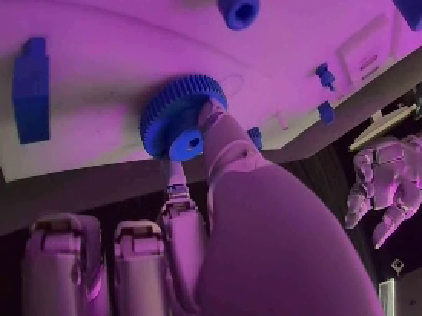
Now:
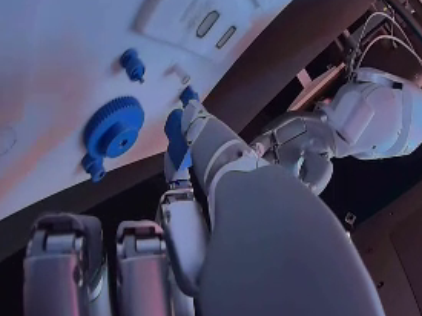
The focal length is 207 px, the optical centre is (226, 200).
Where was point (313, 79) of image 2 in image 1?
[383, 115]
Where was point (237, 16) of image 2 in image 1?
[380, 60]
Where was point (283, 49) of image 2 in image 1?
[383, 87]
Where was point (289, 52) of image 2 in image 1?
[385, 90]
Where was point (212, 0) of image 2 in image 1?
[377, 48]
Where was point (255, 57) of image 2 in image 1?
[367, 90]
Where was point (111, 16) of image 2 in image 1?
[334, 37]
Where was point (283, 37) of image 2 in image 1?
[388, 78]
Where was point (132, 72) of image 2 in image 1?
[326, 81]
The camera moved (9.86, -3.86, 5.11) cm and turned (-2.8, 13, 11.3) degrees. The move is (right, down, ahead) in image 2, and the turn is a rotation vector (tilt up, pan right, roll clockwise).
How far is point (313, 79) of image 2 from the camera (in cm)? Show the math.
Same point in image 1: (383, 115)
Lens distortion: too large to triangulate
Estimated depth ≈ 144.2 cm
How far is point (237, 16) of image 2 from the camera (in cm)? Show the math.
Same point in image 1: (380, 60)
Lens distortion: too large to triangulate
Estimated depth ≈ 16.2 cm
